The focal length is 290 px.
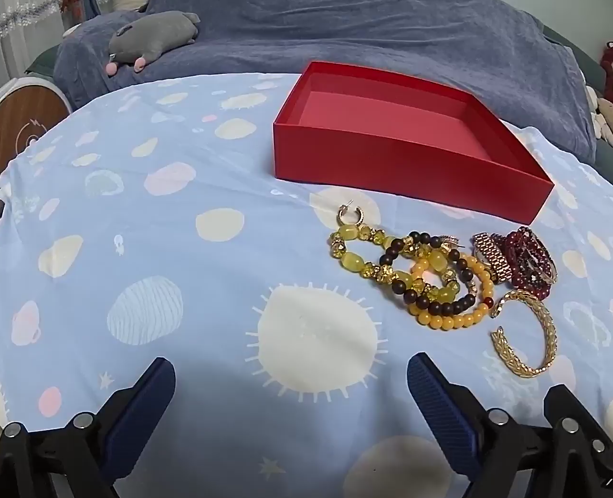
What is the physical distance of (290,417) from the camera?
114mm

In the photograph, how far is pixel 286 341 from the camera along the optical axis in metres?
0.14

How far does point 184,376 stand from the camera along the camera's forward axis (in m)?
0.12

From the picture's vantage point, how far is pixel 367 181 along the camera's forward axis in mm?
220

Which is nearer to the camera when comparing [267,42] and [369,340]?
[369,340]

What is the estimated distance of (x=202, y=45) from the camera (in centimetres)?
92.4

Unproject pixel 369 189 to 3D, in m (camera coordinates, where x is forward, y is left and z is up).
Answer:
(0.227, -0.050, 0.047)

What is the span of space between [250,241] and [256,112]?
220mm

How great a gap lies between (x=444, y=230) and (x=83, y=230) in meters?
0.28

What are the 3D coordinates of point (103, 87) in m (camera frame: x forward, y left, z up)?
(0.788, 0.747, 0.634)

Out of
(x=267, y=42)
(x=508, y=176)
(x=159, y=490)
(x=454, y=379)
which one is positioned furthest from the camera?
(x=267, y=42)

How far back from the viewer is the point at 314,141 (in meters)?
0.20

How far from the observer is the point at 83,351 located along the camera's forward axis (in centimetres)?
12.2

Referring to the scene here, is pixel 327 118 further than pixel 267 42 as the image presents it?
No

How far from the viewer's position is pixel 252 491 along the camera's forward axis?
89mm

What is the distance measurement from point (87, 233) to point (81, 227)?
1.3 centimetres

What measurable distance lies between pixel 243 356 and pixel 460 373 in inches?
4.50

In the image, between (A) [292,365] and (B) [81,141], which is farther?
(B) [81,141]

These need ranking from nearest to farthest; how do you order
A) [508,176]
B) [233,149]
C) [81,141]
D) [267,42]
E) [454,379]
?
1. [454,379]
2. [508,176]
3. [233,149]
4. [81,141]
5. [267,42]

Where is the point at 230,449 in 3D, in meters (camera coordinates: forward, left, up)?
(0.102, 0.032, -0.086)

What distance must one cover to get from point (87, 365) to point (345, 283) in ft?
0.51

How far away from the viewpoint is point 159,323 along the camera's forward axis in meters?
0.14

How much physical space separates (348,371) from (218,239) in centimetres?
11.4
